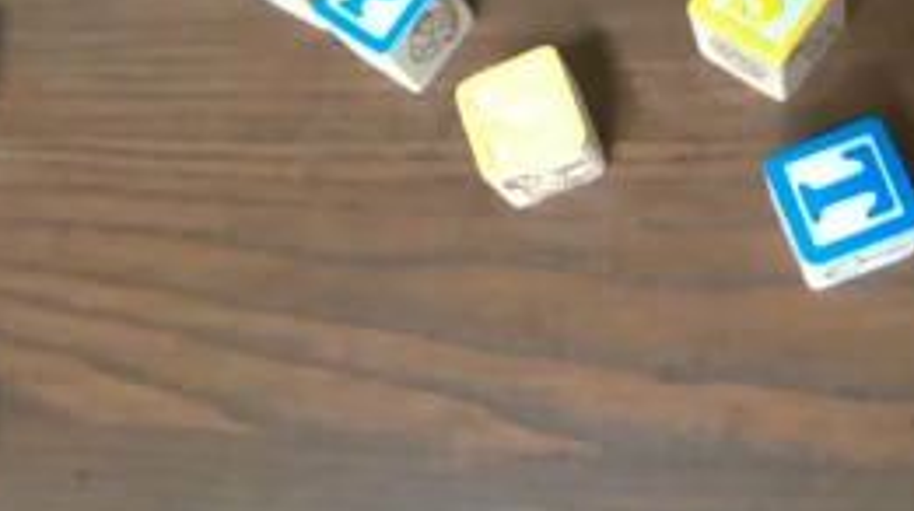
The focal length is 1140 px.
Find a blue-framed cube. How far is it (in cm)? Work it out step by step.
Position in the image: (849, 204)
Edge pixels: (821, 136), (871, 267)
Size in pixels = √((871 - 821)² + (267 - 136)²) = 140 px
Real size ≈ 3.4 cm
Depth = focal length × real size / size in pixels = 1140 × 3.4 / 140 = 27.7 cm
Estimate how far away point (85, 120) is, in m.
0.378
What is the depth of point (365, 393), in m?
0.331
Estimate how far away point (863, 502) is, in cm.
28.8
